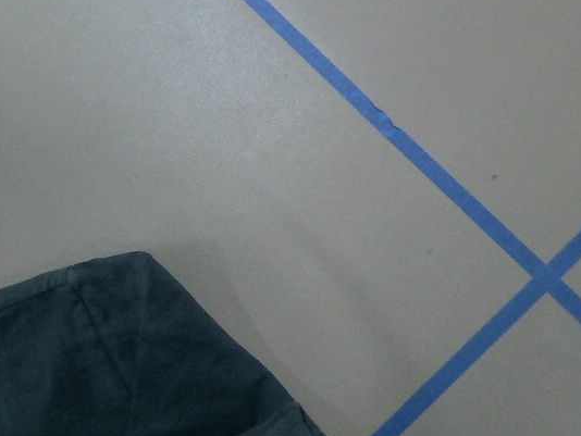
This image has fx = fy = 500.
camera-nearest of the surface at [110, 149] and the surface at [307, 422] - The surface at [307, 422]
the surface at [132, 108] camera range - 309 mm
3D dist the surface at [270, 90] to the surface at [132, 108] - 87 mm
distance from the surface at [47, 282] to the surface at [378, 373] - 195 mm
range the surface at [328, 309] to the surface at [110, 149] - 163 mm
